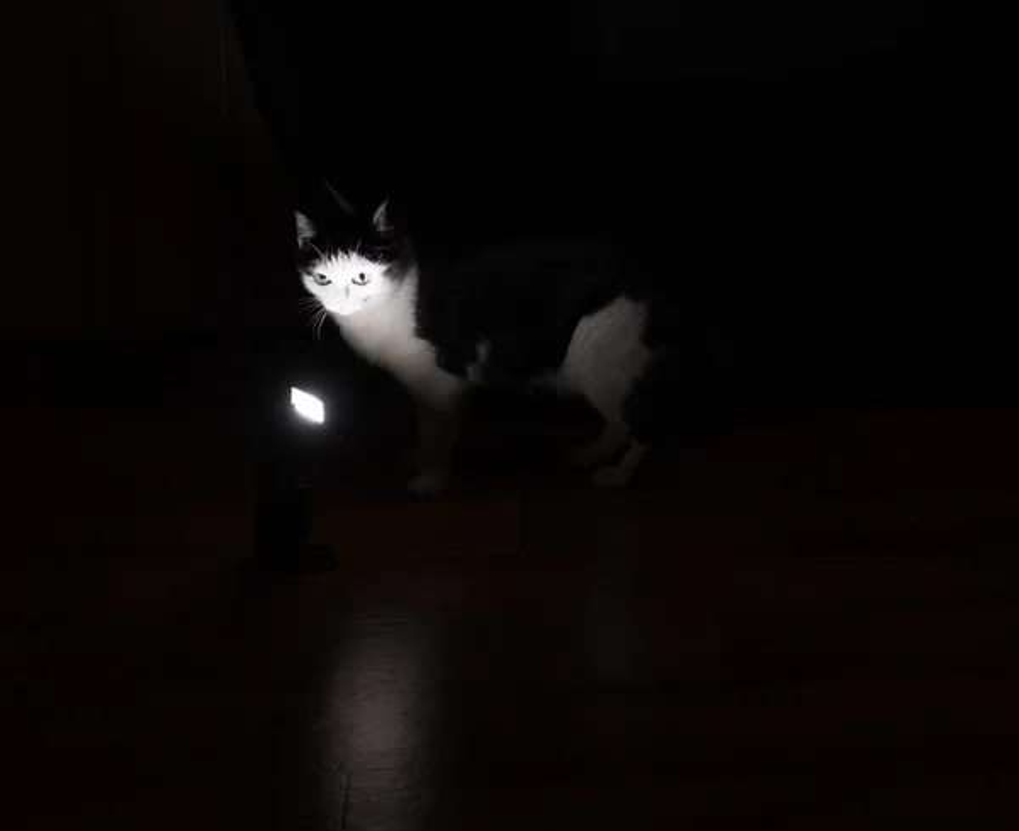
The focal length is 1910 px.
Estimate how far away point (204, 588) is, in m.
1.675
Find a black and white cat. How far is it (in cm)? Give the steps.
Location: (508, 333)
Edges: (304, 286), (675, 374)
Span in the image = sqrt((675 - 304)^2 + (374 - 286)^2) = 381 px
Real span ≈ 36.4 cm
Depth = focal length * real span / span in the image = 1910 * 36.4 / 381 = 182.5 cm
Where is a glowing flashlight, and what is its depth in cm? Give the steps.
Location: (287, 485)
Edges: (284, 571), (291, 386)
Span in the image = sqrt((291 - 284)^2 + (571 - 386)^2) = 185 px
Real span ≈ 16.3 cm
Depth = focal length * real span / span in the image = 1910 * 16.3 / 185 = 168.3 cm
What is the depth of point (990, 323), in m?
2.028
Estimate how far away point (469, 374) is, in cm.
185.6
